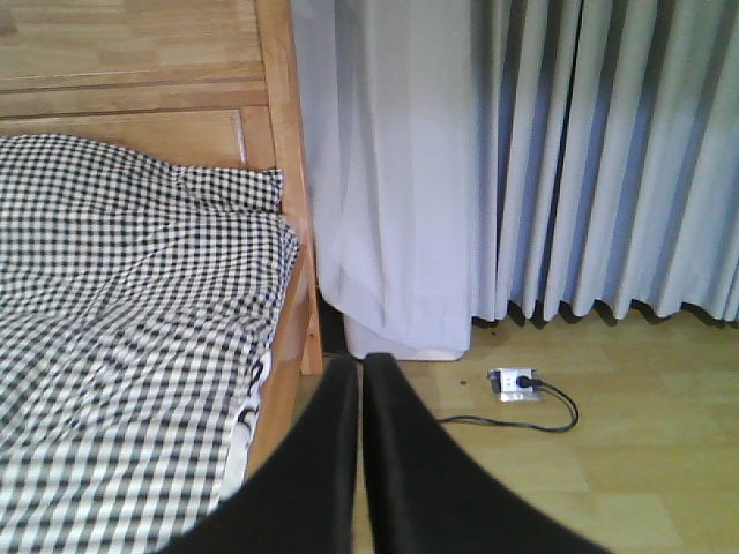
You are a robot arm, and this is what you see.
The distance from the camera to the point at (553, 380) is 1.53 m.
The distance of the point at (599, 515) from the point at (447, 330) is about 0.55 m.
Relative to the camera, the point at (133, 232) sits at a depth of 1.11 m.
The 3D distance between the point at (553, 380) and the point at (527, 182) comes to 0.53 m.
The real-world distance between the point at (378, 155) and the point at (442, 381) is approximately 0.64 m.
